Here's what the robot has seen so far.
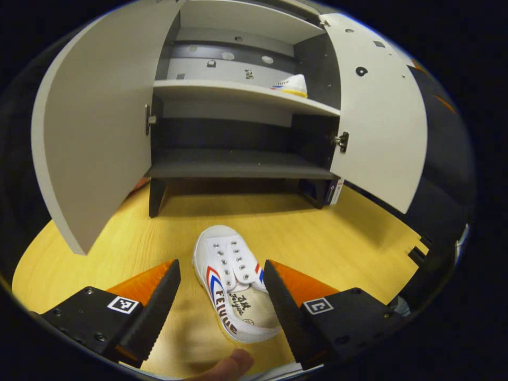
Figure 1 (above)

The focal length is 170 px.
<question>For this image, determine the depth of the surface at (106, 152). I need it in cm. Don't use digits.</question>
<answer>Ten centimetres</answer>
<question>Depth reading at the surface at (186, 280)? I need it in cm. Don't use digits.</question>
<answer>Twenty centimetres</answer>
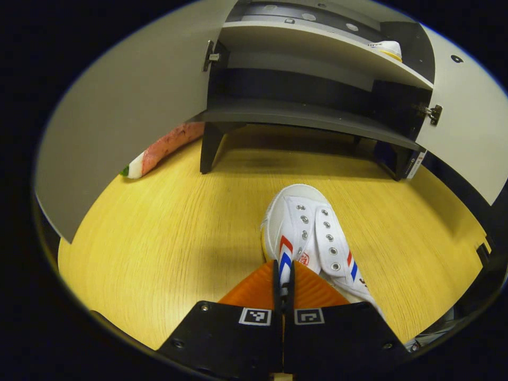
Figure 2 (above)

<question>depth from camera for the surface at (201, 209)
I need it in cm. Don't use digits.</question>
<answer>Twenty-four centimetres</answer>
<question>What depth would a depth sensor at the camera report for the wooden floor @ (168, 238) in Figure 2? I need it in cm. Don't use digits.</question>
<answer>Nineteen centimetres</answer>
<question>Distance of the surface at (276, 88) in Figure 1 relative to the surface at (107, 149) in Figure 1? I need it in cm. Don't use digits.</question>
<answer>Forty-one centimetres</answer>
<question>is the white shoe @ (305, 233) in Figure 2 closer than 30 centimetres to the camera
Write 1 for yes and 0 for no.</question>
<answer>1</answer>
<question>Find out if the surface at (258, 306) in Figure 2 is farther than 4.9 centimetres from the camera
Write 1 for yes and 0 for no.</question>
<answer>1</answer>
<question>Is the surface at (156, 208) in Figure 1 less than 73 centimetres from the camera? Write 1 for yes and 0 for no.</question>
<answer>1</answer>
